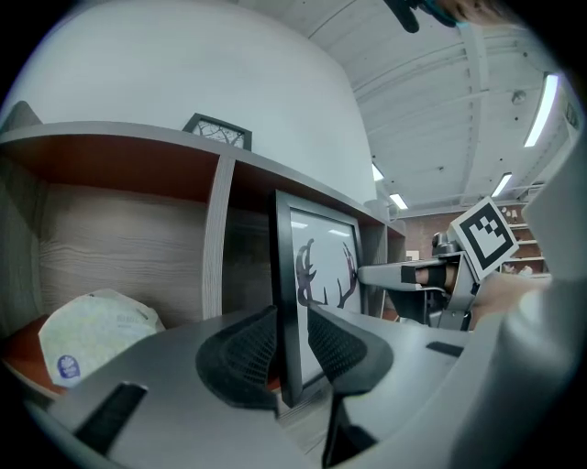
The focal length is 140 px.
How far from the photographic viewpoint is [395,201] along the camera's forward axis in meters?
3.280

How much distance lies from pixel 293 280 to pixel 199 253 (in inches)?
5.96

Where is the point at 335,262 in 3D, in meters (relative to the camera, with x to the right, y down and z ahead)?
(0.046, 0.028, 0.144)

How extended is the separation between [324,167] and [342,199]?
0.255 m

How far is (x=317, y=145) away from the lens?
356 mm

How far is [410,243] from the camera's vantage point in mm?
3974

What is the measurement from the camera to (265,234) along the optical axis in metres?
0.246

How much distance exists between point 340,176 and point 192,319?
504 millimetres

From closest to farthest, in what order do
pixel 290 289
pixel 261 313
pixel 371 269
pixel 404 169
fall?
1. pixel 261 313
2. pixel 290 289
3. pixel 371 269
4. pixel 404 169

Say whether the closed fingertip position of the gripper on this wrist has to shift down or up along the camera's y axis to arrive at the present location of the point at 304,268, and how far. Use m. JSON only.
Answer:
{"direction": "up", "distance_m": 0.024}

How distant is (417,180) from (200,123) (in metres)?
4.009

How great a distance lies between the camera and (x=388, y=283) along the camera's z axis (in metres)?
0.143

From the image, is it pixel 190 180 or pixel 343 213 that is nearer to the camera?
pixel 190 180

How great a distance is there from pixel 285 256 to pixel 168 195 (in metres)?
0.184

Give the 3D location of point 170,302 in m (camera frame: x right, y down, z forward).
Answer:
(-0.172, 0.094, 0.145)

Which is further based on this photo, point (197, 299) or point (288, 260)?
point (197, 299)

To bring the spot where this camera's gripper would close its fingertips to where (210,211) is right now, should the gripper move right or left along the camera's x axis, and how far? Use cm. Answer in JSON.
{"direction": "left", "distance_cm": 6.0}

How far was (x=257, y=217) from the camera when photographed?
0.781ft

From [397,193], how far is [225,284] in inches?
160.02

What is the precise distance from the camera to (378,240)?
276 mm

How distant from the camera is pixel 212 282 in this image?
0.254 feet

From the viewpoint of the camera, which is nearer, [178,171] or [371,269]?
[178,171]

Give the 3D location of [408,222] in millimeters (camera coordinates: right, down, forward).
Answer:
(4159, -508, 4122)

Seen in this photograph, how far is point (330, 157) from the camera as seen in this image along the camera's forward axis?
15.33 inches

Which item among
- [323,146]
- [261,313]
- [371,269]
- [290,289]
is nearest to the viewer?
[261,313]

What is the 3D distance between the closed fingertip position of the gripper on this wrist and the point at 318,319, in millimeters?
26

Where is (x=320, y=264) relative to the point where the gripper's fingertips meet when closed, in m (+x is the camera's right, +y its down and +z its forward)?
(0.019, -0.025, 0.024)
